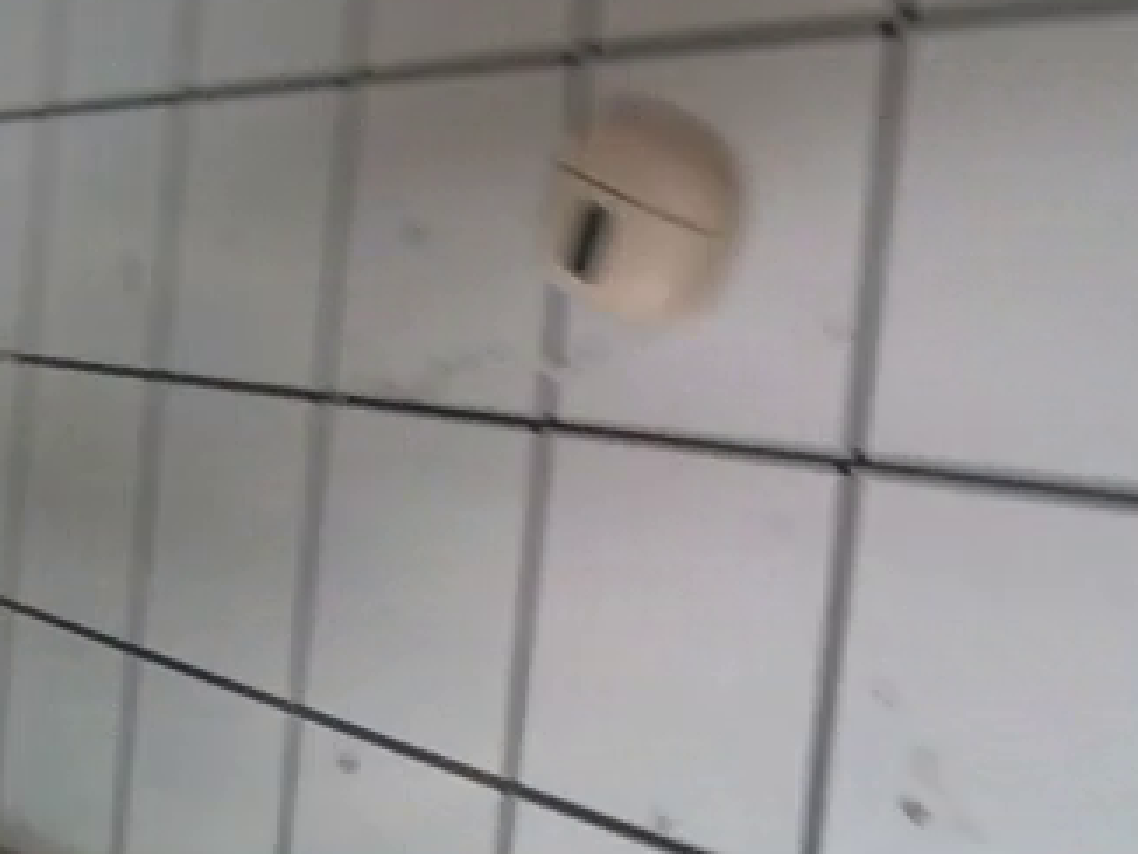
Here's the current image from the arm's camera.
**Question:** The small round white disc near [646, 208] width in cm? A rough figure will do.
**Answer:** 5 centimetres

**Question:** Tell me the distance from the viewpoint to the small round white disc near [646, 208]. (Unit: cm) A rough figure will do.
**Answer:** 33 centimetres

